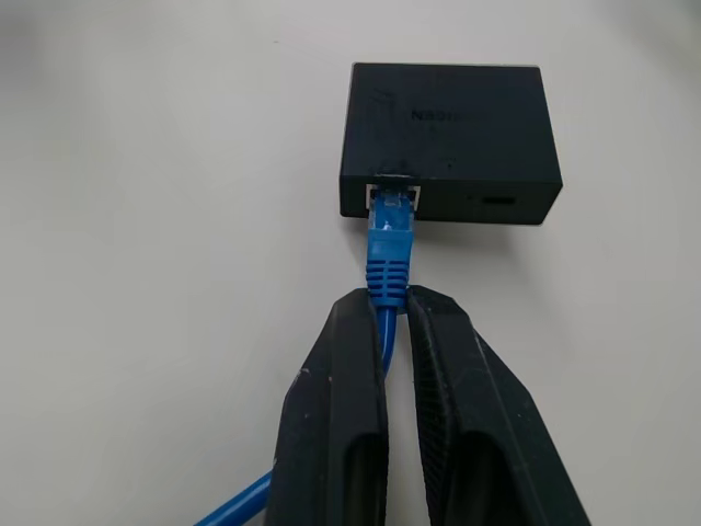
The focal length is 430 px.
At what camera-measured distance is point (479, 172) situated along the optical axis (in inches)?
3.88

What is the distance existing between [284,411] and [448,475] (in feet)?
0.08

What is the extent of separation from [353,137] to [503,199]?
1.54 inches

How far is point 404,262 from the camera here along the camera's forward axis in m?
0.10

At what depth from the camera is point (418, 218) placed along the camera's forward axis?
111mm

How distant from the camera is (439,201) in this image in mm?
105

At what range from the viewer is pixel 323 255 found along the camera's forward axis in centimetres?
11.9

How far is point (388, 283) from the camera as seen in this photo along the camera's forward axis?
3.92 inches

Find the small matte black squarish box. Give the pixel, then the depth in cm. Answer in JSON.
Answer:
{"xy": [449, 139], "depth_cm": 10.3}

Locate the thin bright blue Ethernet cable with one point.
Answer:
(388, 253)

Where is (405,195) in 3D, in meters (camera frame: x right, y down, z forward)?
(0.015, -0.017, 0.104)

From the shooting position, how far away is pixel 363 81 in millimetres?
115

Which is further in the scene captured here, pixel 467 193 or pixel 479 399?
pixel 467 193

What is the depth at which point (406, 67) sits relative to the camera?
11.6 centimetres

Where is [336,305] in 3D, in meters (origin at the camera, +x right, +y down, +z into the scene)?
(-0.002, 0.008, 0.087)

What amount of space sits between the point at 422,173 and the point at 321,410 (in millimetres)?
60

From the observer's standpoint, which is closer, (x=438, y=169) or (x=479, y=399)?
(x=479, y=399)
